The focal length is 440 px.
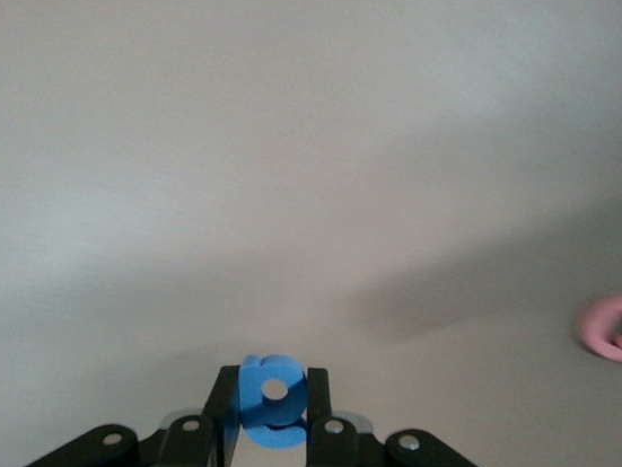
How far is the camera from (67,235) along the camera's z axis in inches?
9.44

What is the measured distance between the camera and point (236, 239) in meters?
0.236

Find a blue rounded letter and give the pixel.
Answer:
(272, 403)

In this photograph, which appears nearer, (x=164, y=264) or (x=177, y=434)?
(x=177, y=434)

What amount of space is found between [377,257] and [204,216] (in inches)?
3.74

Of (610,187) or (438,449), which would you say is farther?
(610,187)

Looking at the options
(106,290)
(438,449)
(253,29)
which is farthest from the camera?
(106,290)

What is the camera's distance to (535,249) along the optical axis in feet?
0.750

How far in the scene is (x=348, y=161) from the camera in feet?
0.747

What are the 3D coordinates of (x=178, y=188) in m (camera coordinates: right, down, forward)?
(-0.071, -0.024, 0.233)

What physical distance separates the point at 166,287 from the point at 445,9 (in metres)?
0.204

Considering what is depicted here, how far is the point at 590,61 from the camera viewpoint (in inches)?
8.50

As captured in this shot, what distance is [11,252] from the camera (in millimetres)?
243

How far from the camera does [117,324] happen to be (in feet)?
0.805

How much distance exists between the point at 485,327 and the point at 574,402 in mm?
64

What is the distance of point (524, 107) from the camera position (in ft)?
0.722

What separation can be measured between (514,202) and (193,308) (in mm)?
180

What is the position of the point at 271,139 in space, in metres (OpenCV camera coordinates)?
(-0.021, -0.049, 0.228)
